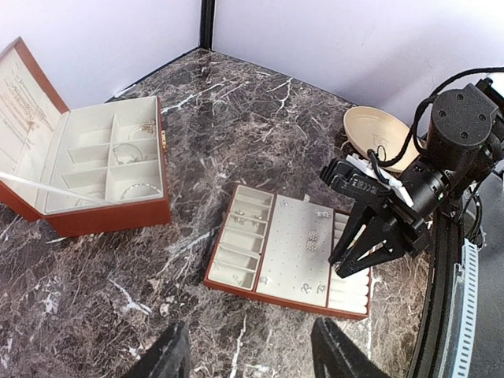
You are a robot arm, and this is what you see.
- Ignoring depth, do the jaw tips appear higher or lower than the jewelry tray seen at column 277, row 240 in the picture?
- lower
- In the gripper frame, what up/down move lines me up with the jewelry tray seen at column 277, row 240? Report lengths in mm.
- down 113 mm
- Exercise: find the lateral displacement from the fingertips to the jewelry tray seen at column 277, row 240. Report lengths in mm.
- right 38 mm
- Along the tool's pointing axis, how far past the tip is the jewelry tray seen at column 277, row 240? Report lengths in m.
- 0.227 m
